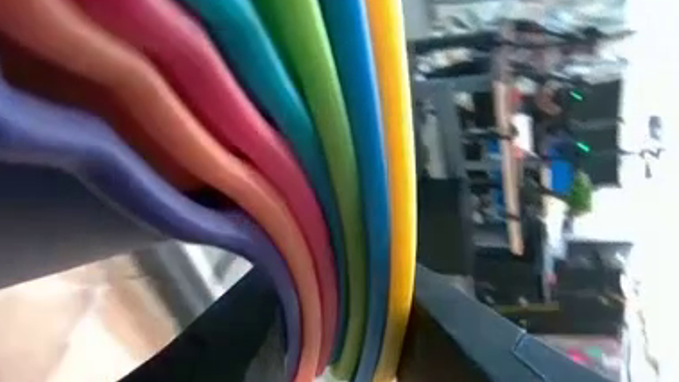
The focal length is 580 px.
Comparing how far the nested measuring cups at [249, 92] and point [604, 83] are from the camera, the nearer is the nested measuring cups at [249, 92].
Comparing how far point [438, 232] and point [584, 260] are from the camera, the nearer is point [438, 232].
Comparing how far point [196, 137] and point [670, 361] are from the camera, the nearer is point [196, 137].
